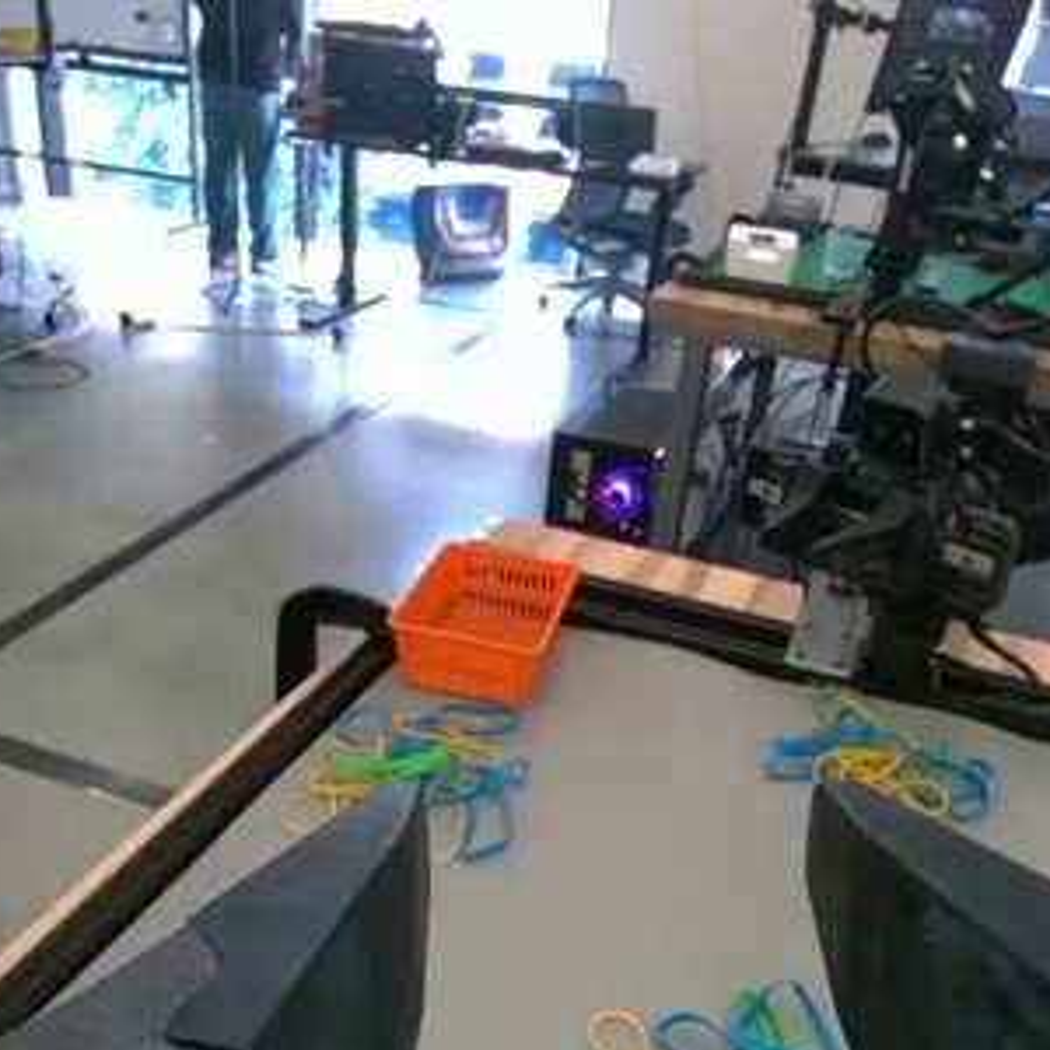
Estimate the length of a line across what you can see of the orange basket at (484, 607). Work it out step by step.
True size ≈ 12.2 cm
Edges: (399, 605), (549, 637)
Size in pixels = √((549 − 399)² + (637 − 605)²) = 153 px
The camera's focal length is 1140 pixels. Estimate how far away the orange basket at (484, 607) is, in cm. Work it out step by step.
Depth = focal length × true size / size in pixels = 1140 × 12.2 / 153 = 90.9 cm
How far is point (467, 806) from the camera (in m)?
0.714
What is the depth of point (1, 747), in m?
2.019
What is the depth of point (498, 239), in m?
4.870
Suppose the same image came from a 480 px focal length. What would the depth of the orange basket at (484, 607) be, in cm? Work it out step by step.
Depth = focal length × true size / size in pixels = 480 × 12.2 / 153 = 38.3 cm
